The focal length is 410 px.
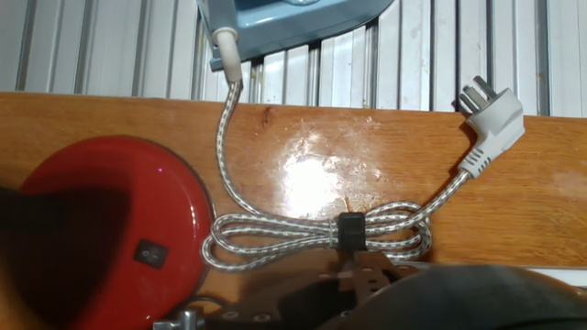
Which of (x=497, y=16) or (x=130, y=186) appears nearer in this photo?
(x=130, y=186)

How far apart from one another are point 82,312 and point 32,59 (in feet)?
0.653

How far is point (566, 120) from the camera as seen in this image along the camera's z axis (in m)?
0.325

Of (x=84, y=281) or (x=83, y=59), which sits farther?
(x=83, y=59)

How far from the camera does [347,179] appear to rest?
0.315 metres

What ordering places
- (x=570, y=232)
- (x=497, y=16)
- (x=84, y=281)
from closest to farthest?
(x=84, y=281)
(x=570, y=232)
(x=497, y=16)

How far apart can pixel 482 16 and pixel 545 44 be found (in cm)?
5.5

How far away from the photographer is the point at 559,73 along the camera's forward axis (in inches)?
13.07

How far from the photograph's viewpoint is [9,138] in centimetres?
31.4

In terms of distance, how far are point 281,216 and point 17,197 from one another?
159mm

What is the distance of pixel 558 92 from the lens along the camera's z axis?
33.0cm

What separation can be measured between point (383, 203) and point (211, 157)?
135mm

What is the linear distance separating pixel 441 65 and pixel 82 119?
28.3cm

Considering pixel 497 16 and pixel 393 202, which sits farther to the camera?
pixel 497 16

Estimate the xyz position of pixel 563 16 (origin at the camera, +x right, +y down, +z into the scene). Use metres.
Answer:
(0.215, -0.123, 0.338)

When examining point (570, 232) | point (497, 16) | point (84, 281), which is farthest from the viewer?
point (497, 16)

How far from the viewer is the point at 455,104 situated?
328mm

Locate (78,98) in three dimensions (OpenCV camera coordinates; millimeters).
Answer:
(-169, -52, 319)

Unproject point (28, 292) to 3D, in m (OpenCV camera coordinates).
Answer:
(-0.180, 0.084, 0.276)

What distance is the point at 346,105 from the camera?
0.326m

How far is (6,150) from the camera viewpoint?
31.3cm

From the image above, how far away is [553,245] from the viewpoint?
0.312 meters

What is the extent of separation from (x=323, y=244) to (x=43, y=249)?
18.8cm
